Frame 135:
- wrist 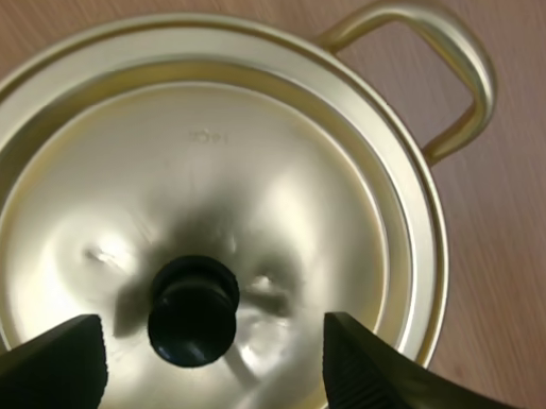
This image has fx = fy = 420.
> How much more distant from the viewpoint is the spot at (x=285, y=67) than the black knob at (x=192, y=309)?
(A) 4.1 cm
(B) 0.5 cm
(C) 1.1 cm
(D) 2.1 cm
D
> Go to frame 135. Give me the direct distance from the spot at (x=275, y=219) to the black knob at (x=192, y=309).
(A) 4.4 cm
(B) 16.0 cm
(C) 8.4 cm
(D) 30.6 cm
A
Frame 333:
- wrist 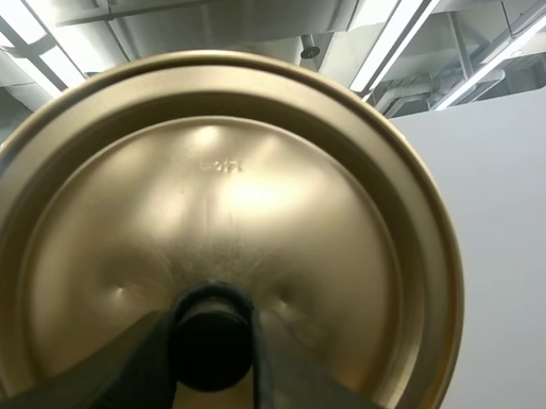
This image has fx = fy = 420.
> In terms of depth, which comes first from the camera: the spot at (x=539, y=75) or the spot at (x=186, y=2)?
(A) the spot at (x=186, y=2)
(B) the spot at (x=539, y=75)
A
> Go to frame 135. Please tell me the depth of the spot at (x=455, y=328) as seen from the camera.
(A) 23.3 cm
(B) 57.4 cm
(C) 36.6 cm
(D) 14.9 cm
A
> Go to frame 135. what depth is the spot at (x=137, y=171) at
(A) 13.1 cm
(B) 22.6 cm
A
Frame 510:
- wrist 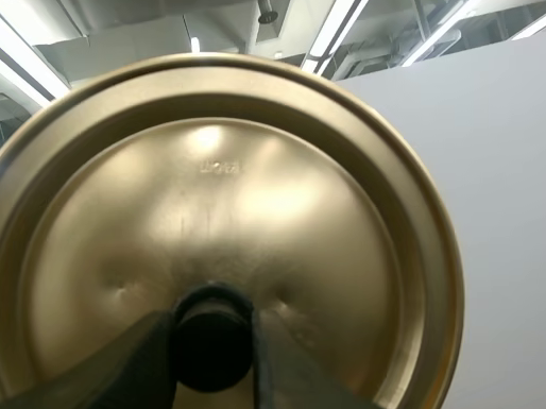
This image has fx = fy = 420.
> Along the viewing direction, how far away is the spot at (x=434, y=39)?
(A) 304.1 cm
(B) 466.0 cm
A
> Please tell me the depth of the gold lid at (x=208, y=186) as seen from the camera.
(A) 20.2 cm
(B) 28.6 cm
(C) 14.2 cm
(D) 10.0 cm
C
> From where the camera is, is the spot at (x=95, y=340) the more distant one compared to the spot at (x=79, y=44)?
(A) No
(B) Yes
A
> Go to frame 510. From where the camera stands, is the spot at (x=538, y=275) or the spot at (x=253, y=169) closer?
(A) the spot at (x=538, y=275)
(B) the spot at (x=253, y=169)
B
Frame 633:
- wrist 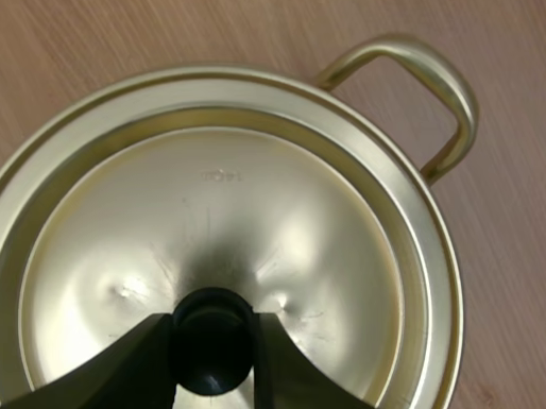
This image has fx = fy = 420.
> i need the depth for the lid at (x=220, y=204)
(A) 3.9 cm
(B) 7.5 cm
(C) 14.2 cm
C
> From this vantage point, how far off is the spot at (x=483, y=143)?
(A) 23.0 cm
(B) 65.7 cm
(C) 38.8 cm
A
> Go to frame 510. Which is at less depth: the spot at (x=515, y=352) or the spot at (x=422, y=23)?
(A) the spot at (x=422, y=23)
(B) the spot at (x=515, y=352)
B
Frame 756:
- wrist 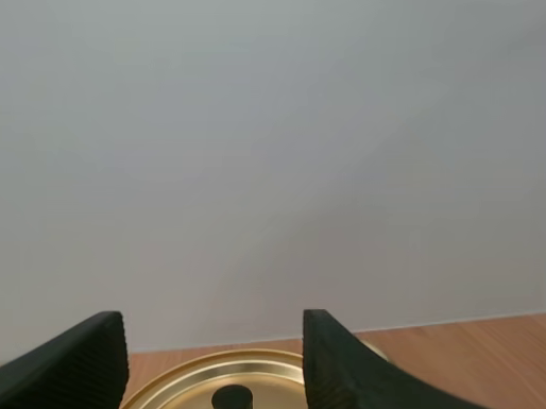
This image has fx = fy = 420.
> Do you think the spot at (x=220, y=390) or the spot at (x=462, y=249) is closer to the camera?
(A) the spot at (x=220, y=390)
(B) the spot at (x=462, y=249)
A
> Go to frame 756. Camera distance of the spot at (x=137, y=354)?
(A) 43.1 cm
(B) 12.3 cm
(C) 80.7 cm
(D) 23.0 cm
A
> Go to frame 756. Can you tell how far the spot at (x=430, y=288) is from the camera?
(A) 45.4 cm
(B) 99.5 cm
A
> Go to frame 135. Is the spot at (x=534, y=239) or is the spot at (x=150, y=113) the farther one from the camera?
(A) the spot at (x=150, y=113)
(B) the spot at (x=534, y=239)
B
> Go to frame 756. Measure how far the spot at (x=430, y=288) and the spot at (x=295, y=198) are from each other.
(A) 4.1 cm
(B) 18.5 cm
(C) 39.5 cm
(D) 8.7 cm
B
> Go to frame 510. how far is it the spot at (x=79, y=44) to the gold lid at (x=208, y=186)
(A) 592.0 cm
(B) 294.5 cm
B
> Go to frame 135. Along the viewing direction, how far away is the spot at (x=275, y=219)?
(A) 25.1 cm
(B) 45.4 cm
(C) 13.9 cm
C
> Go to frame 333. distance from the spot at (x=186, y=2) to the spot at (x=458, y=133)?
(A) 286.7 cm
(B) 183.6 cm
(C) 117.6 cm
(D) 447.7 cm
B
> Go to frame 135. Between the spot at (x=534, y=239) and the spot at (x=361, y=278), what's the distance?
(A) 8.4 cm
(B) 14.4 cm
B
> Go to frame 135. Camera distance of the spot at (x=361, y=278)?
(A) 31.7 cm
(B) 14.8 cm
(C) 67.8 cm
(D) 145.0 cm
B
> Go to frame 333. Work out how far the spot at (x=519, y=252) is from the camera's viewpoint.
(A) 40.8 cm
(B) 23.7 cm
A
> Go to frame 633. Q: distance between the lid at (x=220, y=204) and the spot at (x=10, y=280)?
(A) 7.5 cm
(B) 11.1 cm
A
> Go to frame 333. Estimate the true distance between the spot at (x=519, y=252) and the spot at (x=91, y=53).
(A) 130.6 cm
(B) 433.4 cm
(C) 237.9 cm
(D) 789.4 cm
C
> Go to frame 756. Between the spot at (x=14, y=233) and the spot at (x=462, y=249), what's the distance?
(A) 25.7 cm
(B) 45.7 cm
B
